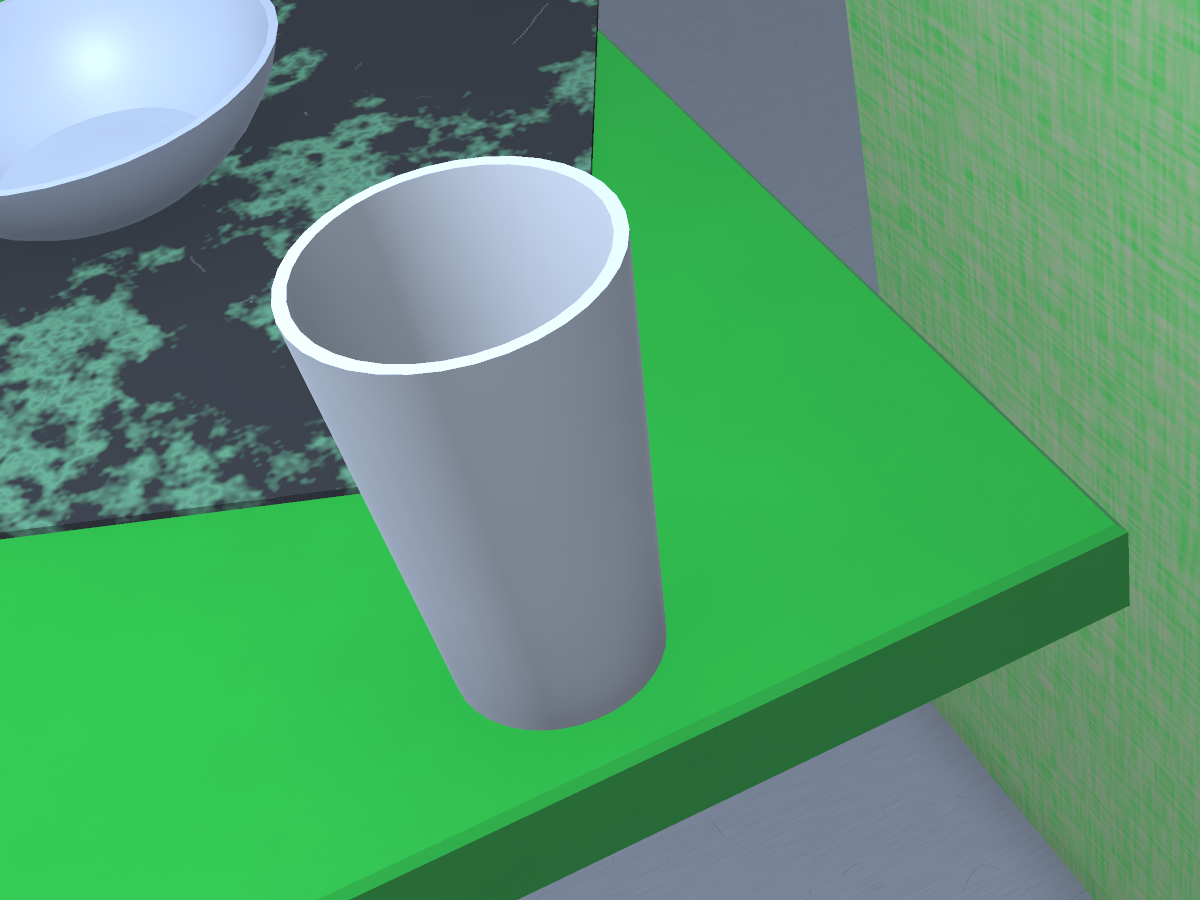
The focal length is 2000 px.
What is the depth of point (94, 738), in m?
0.46
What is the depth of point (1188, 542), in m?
1.02
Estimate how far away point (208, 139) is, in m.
0.59
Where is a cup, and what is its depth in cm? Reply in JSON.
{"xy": [499, 432], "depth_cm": 37.0}
